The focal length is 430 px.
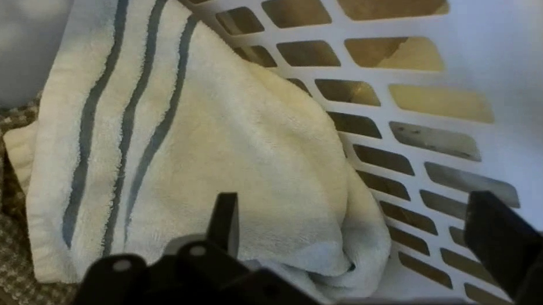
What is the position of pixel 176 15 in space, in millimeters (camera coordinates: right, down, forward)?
(-63, -90, 281)

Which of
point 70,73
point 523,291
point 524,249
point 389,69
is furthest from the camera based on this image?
point 70,73

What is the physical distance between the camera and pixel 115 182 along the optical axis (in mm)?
265

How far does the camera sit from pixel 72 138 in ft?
0.862

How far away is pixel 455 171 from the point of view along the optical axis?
10.16 inches

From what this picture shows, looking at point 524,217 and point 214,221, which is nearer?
point 214,221

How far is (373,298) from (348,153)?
0.147 metres

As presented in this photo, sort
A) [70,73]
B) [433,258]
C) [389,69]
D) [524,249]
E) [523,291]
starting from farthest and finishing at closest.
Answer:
[433,258]
[70,73]
[389,69]
[524,249]
[523,291]

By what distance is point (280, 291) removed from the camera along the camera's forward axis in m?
0.092

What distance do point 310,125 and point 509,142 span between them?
0.124 m

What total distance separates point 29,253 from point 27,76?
0.124m

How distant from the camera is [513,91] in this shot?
0.608 ft

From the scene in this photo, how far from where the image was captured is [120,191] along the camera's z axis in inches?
10.44

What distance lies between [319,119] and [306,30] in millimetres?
67

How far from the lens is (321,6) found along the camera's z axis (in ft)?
0.749

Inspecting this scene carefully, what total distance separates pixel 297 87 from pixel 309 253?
118 millimetres

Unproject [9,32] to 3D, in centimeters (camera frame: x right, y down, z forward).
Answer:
(-18.0, -8.3, 29.4)

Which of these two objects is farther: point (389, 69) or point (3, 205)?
point (3, 205)

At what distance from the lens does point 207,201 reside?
0.268 m

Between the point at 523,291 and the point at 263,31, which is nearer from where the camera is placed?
the point at 523,291

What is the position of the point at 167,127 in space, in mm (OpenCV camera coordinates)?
(-66, -16, 272)

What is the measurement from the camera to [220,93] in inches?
10.93

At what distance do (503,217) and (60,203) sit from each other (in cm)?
23.9
